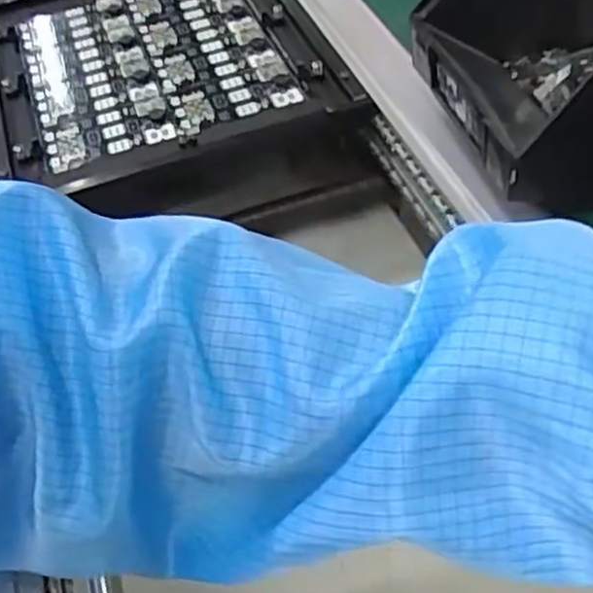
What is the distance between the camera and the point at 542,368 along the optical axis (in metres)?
0.216

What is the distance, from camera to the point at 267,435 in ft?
0.826

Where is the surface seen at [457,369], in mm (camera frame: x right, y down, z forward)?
(46, 21, 223)

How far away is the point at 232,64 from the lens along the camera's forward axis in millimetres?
605

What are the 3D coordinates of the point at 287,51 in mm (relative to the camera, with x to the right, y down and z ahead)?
(-8, -201, 607)

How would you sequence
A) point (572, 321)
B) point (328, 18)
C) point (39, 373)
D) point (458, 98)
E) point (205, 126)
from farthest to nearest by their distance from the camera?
1. point (328, 18)
2. point (205, 126)
3. point (458, 98)
4. point (39, 373)
5. point (572, 321)

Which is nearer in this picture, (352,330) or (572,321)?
(572,321)

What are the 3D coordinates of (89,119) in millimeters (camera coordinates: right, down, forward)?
(-162, -139, 570)

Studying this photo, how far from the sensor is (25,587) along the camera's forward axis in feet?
1.095

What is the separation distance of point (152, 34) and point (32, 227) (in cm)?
43.8

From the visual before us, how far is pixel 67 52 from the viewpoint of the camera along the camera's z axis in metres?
0.642

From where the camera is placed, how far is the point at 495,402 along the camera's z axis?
223 millimetres

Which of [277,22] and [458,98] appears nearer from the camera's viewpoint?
[458,98]

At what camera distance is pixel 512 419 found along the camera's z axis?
223 millimetres

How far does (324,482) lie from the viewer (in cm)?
24.6

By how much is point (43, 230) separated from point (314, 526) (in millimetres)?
137

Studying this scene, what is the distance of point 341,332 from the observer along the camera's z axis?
247 millimetres

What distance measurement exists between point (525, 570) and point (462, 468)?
0.044 m

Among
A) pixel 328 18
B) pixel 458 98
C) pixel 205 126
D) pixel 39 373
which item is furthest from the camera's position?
pixel 328 18

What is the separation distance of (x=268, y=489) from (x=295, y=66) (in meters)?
0.412

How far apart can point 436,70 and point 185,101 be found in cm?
19.9

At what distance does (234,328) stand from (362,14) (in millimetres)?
460
